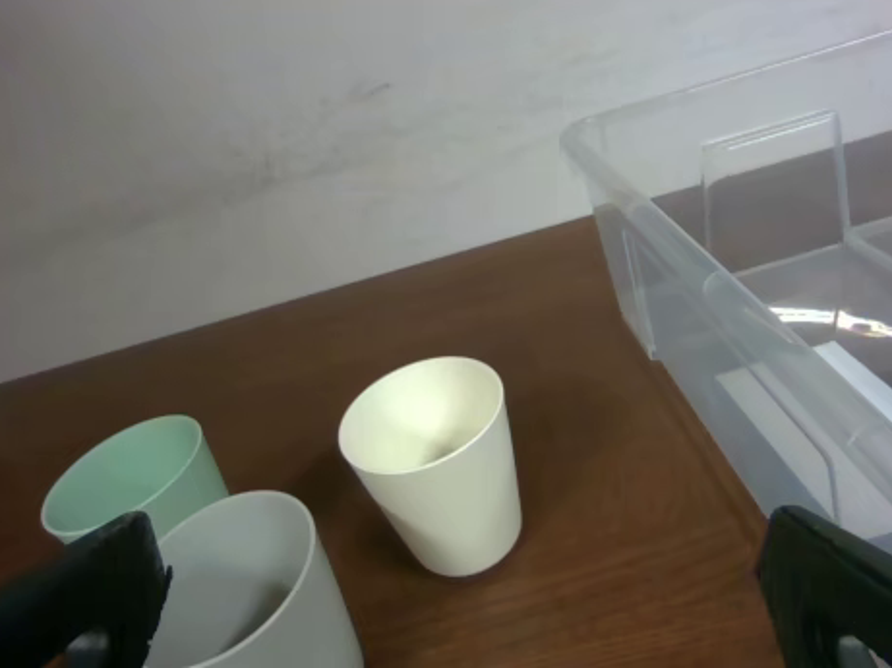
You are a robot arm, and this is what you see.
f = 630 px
Could you tell me how long the white plastic cup seen at (424, 446) is in the real world? Give it in cm. Answer: 10.0 cm.
Could you tell me whether the white plastic cup seen at (424, 446) would fit into a gap 3 cm wide? (Y/N) Answer: N.
